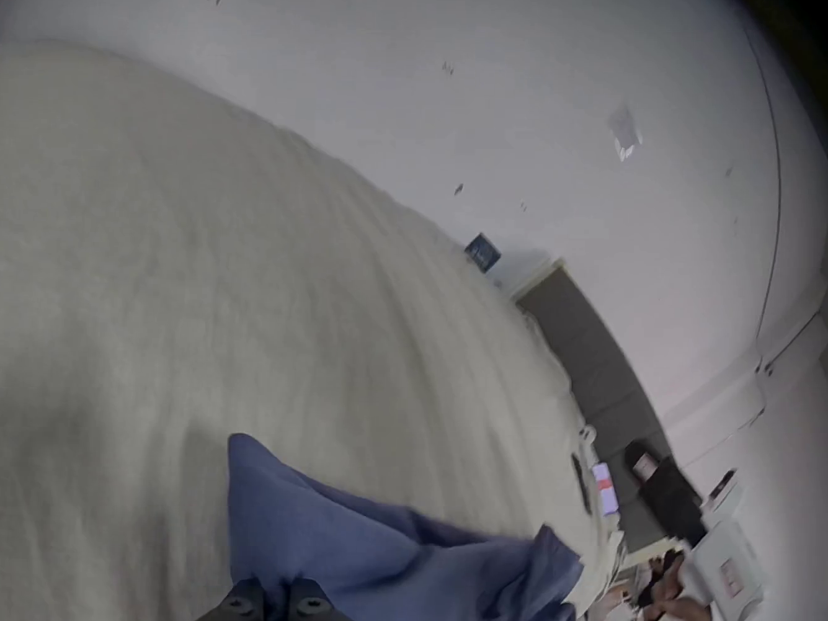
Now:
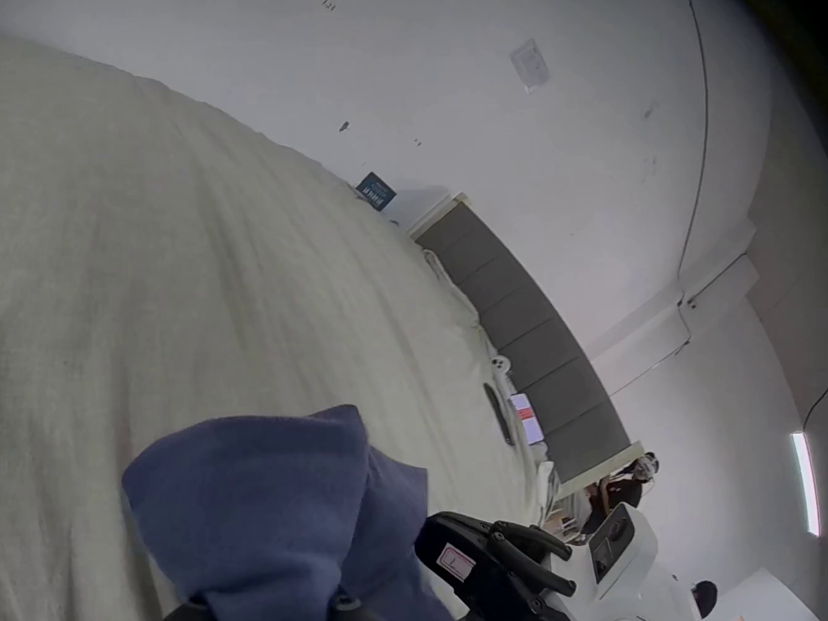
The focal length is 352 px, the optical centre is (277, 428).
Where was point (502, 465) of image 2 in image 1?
[580, 533]
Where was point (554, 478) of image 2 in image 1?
[622, 548]
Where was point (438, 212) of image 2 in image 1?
[537, 276]
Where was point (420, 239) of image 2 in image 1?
[520, 303]
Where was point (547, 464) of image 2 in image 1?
[617, 534]
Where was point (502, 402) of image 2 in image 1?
[584, 471]
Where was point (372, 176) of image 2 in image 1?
[481, 237]
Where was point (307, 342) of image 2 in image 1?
[462, 425]
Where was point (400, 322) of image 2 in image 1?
[513, 399]
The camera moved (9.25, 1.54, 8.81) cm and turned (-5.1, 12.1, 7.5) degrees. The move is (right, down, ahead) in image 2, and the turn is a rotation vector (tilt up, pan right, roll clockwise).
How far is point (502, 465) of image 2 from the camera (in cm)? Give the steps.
In image 1: (580, 533)
Lens distortion: too large to triangulate
Depth by eye ≈ 57.8 cm
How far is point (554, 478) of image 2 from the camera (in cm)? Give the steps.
In image 1: (622, 548)
Lens distortion: too large to triangulate
Depth by eye ≈ 81.6 cm
